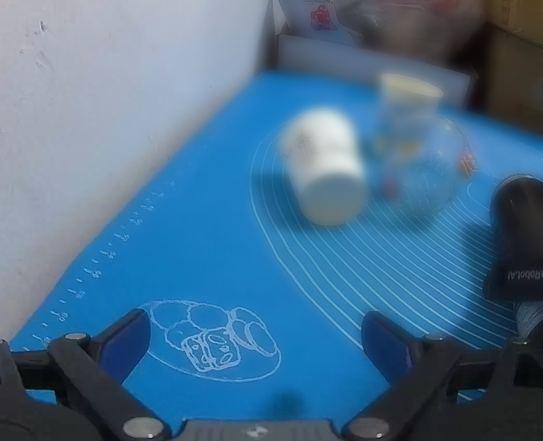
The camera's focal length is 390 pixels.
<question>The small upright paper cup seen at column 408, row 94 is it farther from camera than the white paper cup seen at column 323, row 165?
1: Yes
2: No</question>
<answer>1</answer>
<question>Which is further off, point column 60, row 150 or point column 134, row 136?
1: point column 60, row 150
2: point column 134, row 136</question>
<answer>2</answer>
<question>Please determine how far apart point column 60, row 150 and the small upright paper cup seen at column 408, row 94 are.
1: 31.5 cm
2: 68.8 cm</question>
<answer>1</answer>
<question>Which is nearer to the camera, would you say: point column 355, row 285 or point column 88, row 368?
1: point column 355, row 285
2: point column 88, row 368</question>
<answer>2</answer>
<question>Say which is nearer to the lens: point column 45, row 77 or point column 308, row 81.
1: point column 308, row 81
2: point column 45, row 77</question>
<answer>2</answer>
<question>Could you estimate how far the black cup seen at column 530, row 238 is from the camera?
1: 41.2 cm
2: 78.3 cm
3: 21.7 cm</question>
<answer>3</answer>
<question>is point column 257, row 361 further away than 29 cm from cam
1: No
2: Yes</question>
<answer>1</answer>
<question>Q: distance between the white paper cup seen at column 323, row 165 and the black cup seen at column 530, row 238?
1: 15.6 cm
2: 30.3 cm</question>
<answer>1</answer>
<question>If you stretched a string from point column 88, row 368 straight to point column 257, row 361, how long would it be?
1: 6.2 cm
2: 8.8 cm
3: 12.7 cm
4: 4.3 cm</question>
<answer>3</answer>
